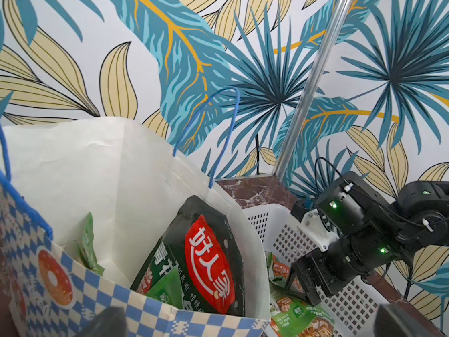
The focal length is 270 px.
Give the depth of the bag at (99,166) relative to the camera. Report lengths in cm. A rough figure will do. Spell it out.
Answer: forty-one centimetres
Test item: indicate whether the bag at (99,166) is located left or right of the gripper.
Answer: left
What's the camera depth reading for the red logo at (211,278) in cm? A rough figure will do. Spell it out.
Answer: thirty centimetres
Do we move right or left to line up with the red logo at (211,278)?
Answer: left
